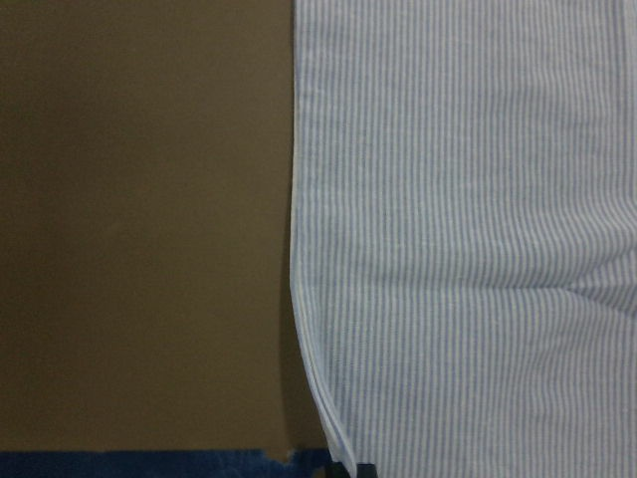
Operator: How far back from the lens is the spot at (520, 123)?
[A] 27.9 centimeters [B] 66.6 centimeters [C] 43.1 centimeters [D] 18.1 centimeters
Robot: D
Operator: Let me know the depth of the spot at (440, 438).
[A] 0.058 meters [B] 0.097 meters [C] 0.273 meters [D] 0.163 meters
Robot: D
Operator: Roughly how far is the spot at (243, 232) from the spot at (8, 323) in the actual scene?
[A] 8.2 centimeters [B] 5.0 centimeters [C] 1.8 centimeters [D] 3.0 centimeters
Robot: A
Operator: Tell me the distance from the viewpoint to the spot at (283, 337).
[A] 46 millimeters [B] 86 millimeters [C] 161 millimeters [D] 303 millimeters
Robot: C
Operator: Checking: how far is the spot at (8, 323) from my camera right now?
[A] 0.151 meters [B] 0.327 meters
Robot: A
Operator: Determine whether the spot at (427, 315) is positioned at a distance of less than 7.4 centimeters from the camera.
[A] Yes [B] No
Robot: B
